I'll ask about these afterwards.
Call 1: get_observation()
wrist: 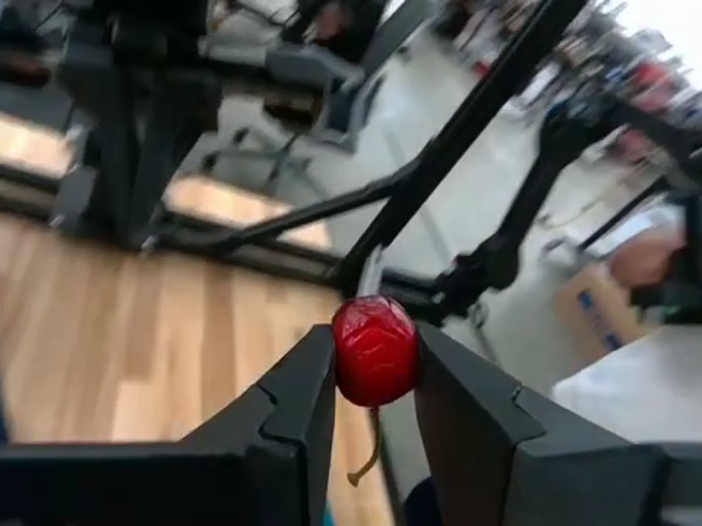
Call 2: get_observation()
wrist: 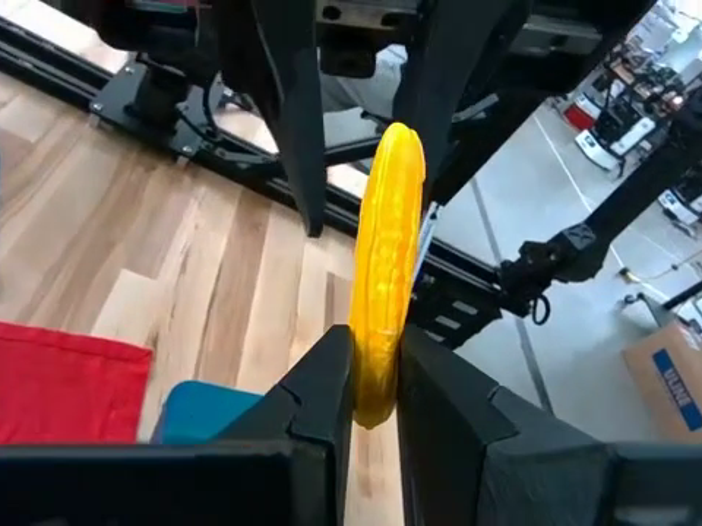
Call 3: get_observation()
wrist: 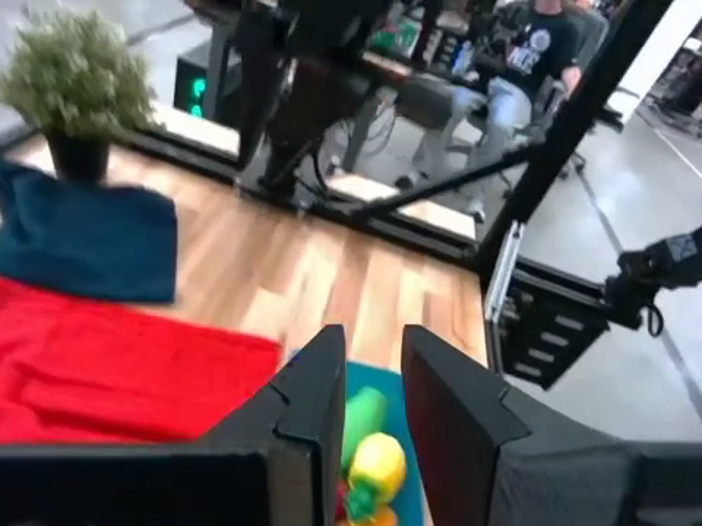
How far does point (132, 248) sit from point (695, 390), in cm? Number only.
262.1

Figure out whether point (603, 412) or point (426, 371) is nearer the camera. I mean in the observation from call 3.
point (426, 371)

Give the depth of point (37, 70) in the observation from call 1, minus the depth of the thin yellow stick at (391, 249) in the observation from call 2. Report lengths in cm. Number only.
13.7

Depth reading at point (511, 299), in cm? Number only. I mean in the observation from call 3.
80.3

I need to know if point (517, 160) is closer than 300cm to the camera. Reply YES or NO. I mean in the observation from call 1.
NO.

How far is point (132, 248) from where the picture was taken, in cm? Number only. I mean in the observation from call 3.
58.5

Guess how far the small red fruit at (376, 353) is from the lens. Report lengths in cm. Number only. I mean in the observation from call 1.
9.9

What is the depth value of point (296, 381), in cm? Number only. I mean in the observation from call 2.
7.5

